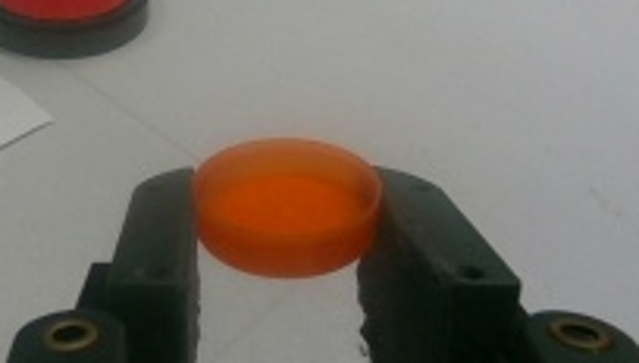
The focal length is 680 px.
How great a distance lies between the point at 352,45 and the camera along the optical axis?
0.932ft

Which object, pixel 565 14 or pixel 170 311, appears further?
pixel 565 14

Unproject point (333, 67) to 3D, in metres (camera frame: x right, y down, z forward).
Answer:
(0.004, -0.045, 0.270)

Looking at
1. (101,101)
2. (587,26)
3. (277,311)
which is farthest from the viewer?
(587,26)

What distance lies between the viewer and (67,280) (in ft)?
0.573

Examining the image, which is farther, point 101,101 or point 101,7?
point 101,7

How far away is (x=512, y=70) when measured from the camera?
288mm

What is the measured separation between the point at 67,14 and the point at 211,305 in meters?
0.135

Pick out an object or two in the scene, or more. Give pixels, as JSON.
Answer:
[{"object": "flat orange lid", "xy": [286, 201]}]

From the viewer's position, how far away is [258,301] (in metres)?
0.181

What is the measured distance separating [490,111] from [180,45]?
0.395 feet

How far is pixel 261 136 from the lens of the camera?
0.232m

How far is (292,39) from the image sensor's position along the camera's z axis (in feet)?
0.918

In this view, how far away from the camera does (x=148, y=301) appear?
70mm

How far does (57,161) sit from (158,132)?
35 mm

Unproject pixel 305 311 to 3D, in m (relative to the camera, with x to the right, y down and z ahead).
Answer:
(-0.004, 0.035, 0.182)

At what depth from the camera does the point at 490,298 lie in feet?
0.245

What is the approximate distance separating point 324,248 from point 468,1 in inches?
10.23
